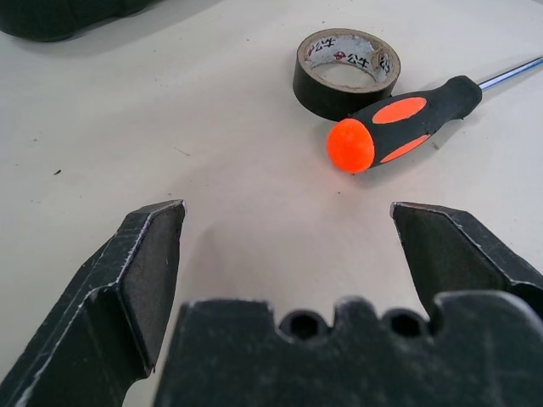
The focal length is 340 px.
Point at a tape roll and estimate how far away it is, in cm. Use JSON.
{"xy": [334, 46], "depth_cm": 18.0}
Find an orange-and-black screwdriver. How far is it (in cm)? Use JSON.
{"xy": [394, 125], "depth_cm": 13.2}
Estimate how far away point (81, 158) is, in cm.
14.1
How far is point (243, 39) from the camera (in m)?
0.20
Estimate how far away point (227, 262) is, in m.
0.12
